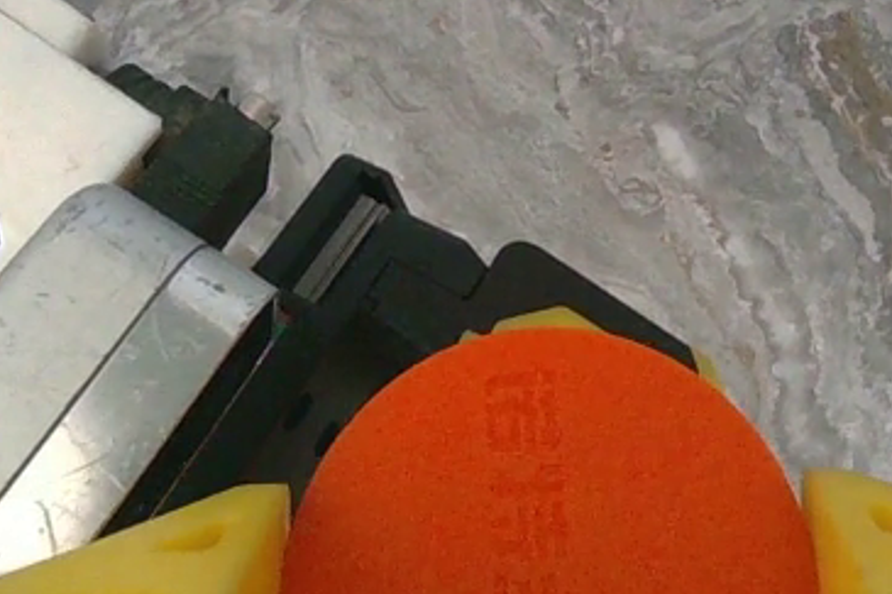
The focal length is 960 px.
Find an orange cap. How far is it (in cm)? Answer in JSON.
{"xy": [548, 548], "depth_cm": 8.2}
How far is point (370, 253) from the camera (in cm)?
16.3
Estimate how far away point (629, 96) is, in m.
0.46
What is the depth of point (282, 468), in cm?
15.3
